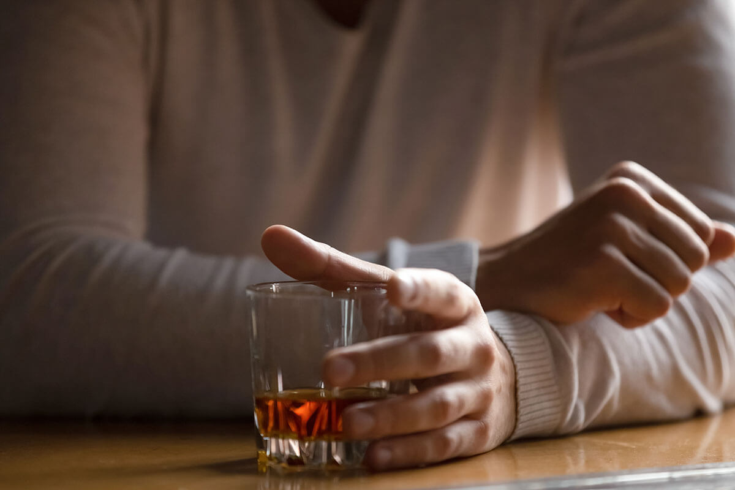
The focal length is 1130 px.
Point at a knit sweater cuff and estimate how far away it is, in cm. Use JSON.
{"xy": [529, 374], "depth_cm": 62.0}
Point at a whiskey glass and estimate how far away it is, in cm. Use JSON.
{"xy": [300, 367], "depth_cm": 51.7}
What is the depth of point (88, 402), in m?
0.730
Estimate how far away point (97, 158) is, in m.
0.818
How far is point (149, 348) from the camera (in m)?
0.717
